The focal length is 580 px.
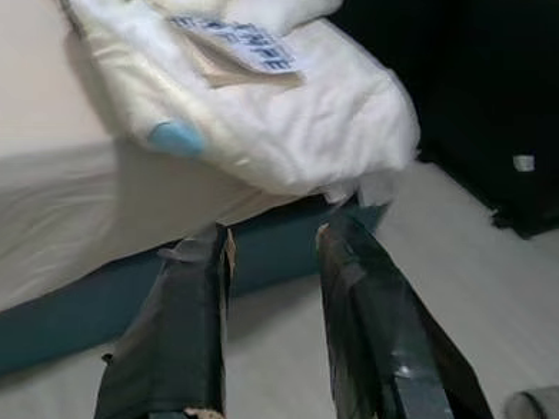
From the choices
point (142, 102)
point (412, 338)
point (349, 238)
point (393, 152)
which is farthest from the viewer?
point (393, 152)

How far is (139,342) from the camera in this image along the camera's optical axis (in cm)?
7.3

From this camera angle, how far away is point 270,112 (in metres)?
0.839

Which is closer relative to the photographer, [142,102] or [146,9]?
[142,102]

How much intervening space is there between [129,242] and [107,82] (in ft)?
0.814

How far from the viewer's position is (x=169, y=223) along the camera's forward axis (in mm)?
878

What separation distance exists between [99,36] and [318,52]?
1.400 ft

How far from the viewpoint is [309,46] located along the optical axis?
1.041 metres

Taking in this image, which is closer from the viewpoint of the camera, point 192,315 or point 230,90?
point 192,315

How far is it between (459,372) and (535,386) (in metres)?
1.283

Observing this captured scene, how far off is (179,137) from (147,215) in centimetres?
19.6

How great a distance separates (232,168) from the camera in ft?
2.395

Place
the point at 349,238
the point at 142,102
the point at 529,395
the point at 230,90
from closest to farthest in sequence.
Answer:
the point at 349,238, the point at 142,102, the point at 230,90, the point at 529,395

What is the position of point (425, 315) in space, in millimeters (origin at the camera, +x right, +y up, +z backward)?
(19, -13, -78)

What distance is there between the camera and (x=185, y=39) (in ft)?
2.774

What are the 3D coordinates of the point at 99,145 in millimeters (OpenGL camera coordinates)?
(-238, 85, -744)

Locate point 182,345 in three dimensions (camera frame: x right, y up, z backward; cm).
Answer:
(-1.1, -1.6, -6.8)

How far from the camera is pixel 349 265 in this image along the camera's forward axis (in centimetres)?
9.1

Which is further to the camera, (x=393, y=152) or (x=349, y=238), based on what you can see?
(x=393, y=152)

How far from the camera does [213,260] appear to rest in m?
0.084

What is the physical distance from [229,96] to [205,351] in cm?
76.6

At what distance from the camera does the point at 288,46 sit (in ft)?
3.229

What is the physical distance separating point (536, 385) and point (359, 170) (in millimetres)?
611
